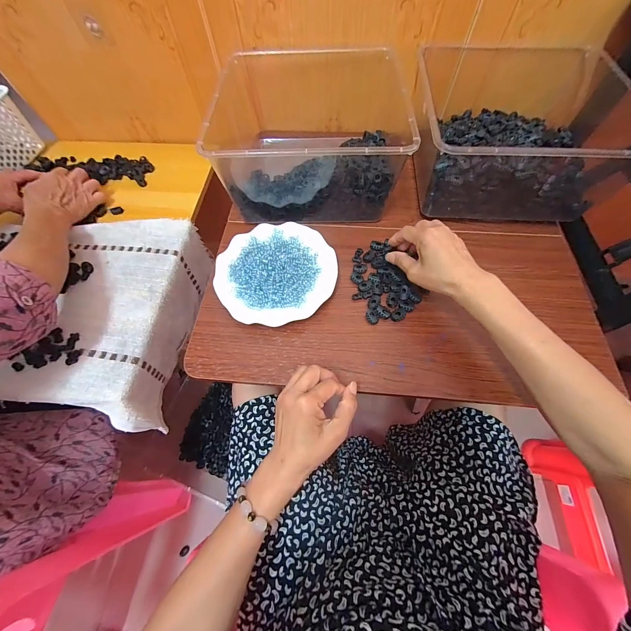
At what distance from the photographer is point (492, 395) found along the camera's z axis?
13.78 inches

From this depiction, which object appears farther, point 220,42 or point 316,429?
point 220,42

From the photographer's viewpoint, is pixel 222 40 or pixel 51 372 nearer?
pixel 51 372

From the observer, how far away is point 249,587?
1.160 ft

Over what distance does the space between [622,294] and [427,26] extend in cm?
53.3

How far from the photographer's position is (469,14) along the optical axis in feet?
1.445

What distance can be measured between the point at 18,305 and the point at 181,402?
48.6 cm

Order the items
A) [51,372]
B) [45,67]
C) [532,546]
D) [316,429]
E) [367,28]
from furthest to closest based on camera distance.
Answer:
[45,67]
[367,28]
[51,372]
[532,546]
[316,429]

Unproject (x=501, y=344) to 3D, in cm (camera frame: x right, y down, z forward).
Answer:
(20.8, 3.2, 30.7)

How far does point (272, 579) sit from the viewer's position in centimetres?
35.9

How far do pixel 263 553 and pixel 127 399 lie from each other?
0.935 feet

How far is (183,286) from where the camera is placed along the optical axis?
52.8 cm

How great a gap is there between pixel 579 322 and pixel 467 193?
0.804 feet

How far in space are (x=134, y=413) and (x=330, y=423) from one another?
0.303 m

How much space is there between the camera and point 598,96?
47.0 centimetres

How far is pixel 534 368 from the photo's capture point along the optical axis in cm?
28.5

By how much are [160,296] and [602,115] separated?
833 mm

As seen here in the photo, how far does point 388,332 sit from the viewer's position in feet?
1.295

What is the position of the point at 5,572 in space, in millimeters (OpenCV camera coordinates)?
(-398, 329, 352)

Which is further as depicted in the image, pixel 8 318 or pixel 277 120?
pixel 277 120

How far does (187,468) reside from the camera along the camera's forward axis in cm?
77.3

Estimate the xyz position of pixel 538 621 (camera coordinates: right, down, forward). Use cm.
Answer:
(27.8, 38.2, 34.2)

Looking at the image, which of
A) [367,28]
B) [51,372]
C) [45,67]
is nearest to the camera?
[51,372]
